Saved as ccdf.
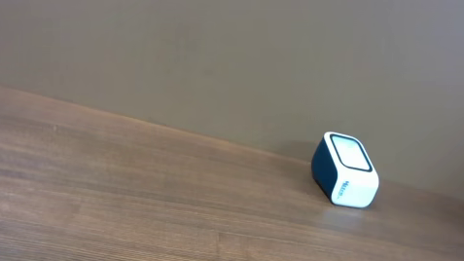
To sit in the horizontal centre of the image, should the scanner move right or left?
left
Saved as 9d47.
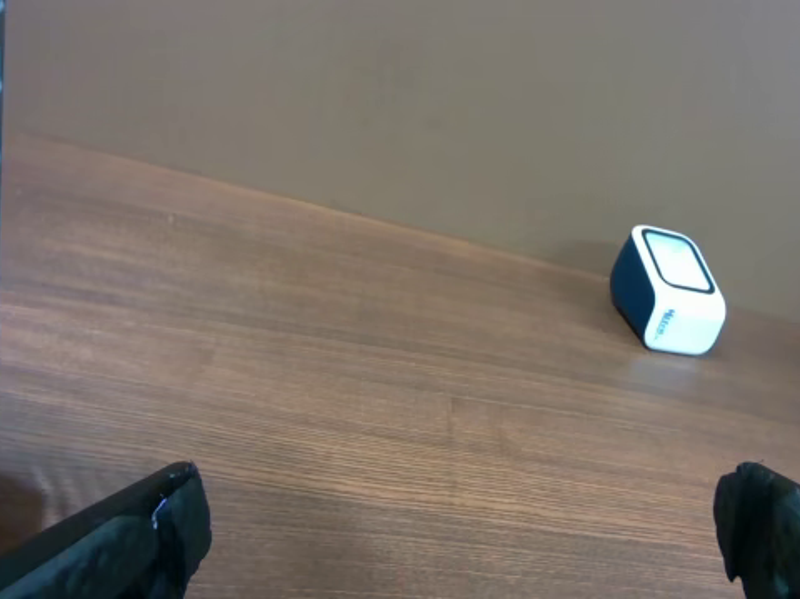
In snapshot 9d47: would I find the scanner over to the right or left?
right
